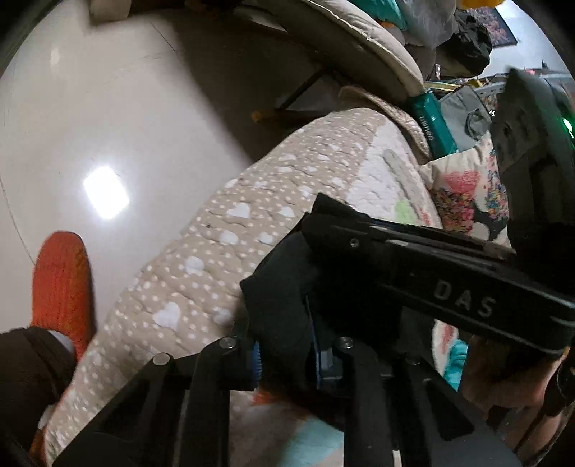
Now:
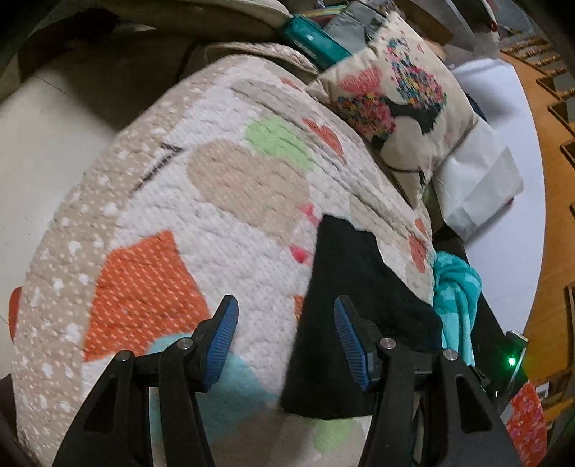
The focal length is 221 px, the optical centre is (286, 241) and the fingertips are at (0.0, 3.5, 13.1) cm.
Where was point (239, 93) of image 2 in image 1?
[387, 164]
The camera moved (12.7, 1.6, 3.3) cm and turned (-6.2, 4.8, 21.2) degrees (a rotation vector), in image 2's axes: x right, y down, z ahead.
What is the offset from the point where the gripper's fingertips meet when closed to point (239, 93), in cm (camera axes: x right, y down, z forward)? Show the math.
In image 1: (387, 164)
Lens distortion: too large to triangulate
Depth by eye ≈ 23.6 cm
Right of the camera ≈ -6.1 cm
Down from the camera ≈ -19.3 cm
Offset = (right, down, depth) - fingertips = (-6.1, -19.3, 23.6) - (0.0, 3.5, 13.1) = (-6.1, -22.8, 10.5) cm
Would closing now pinch that exact spot? no
